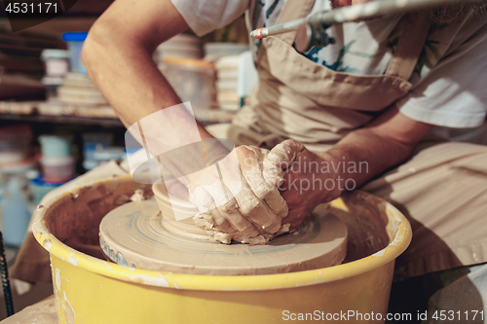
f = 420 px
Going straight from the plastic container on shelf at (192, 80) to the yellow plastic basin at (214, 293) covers 117.3 centimeters.
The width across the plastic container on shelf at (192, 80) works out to 16.6 centimeters.
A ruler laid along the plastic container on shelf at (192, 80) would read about 24.8 centimeters.
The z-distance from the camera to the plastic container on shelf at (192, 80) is 154.6 centimeters.
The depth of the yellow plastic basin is 47.4 centimeters.
